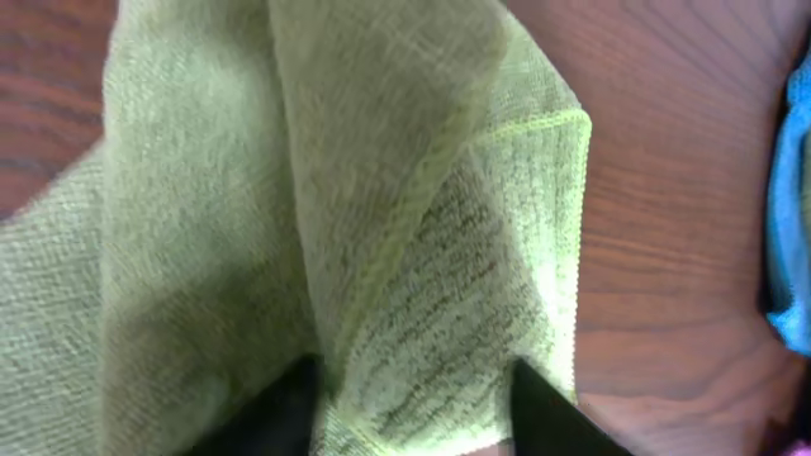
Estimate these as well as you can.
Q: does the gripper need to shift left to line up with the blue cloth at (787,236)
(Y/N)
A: N
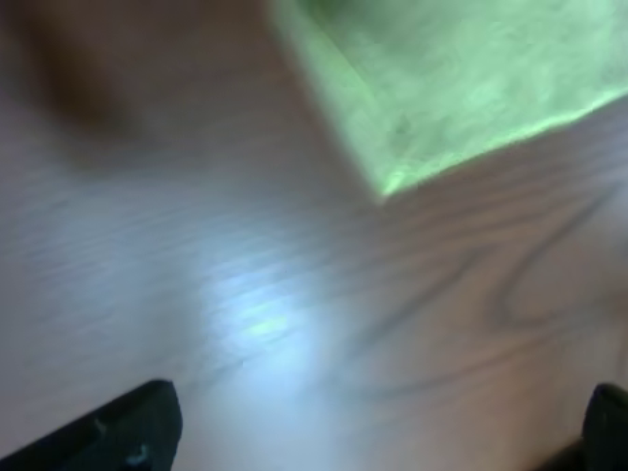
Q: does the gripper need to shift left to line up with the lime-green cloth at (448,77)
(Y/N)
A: N
